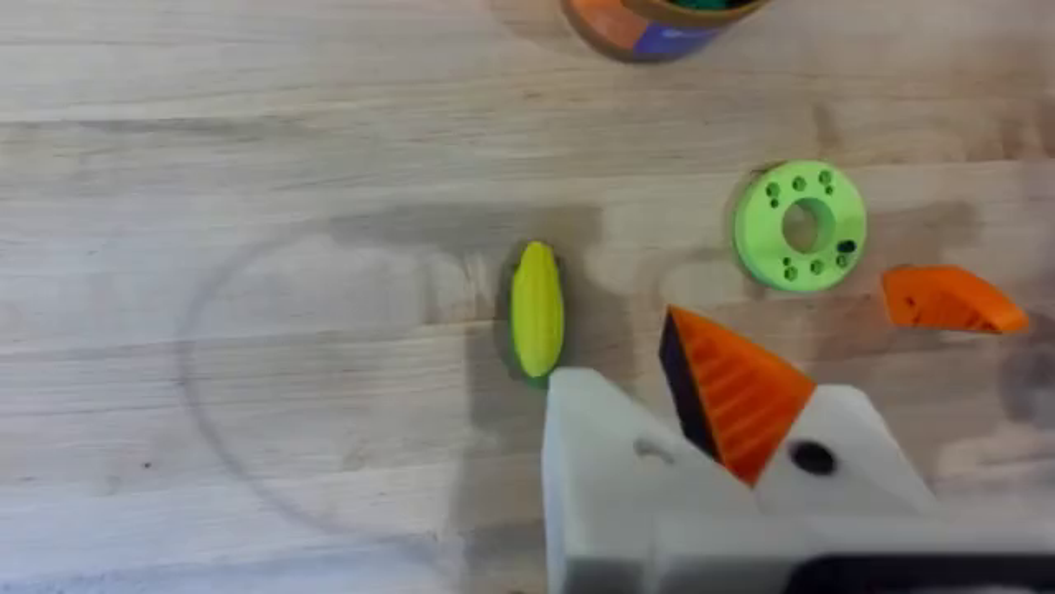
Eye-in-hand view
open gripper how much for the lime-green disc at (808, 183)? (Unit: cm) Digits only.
9.0

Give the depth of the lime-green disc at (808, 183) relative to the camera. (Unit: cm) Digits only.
40.2

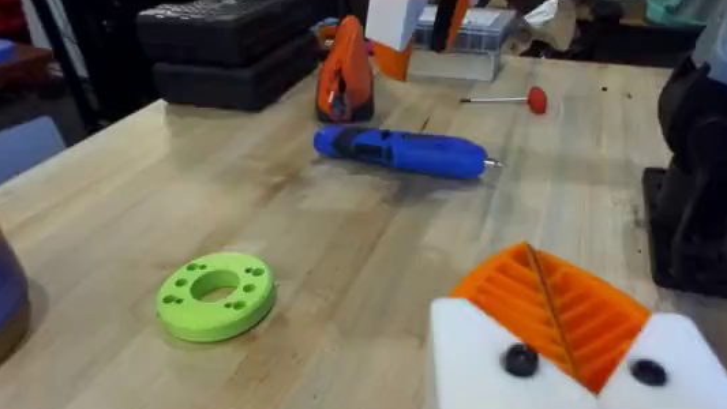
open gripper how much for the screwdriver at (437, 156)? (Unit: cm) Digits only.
4.2

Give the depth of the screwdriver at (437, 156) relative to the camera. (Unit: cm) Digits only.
53.8

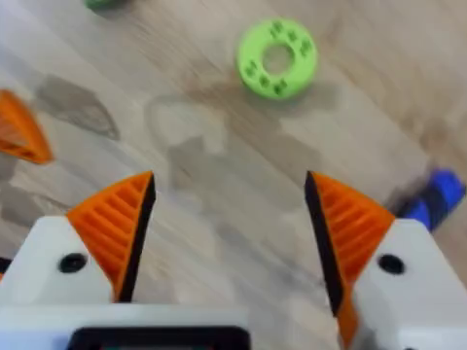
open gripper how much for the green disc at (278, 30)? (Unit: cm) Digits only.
8.8

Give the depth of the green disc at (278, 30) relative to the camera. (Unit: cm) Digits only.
39.5

